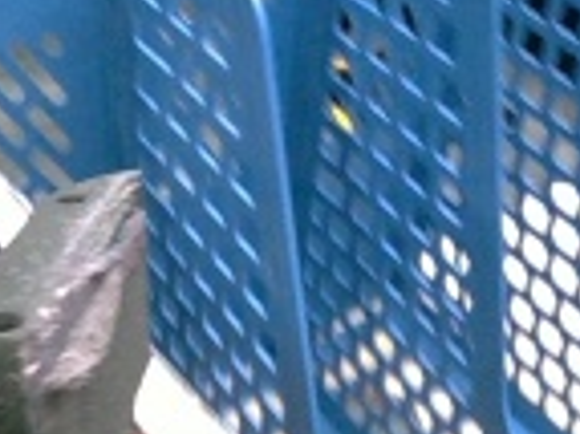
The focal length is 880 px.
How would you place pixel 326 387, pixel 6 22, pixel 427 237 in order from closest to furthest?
pixel 6 22
pixel 427 237
pixel 326 387

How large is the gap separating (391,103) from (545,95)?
0.09 m

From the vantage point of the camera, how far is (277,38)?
32.9 cm

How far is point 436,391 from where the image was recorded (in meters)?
0.36

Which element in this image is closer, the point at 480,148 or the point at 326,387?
the point at 480,148

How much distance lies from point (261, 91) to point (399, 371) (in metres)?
0.18

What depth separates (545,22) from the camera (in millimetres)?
350

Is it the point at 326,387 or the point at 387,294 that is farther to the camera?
the point at 326,387

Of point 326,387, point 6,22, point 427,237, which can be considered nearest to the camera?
point 6,22

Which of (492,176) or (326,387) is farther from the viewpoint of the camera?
(326,387)

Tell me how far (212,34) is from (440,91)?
92mm

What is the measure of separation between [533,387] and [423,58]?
8.40 inches

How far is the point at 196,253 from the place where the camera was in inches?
11.58

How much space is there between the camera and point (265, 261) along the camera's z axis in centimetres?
25.1

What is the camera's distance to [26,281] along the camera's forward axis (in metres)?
0.08

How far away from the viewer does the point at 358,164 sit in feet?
1.14

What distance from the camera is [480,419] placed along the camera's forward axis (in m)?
0.34

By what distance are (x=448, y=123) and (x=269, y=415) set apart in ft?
0.37

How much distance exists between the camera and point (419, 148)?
313 millimetres

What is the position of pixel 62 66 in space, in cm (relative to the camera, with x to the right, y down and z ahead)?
(-7.4, -4.9, 28.7)

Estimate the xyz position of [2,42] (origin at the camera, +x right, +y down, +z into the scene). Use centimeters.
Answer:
(-8.8, -5.4, 27.0)

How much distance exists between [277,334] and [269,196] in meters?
0.04

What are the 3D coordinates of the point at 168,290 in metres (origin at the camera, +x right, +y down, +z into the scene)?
(-0.044, 0.027, 0.326)
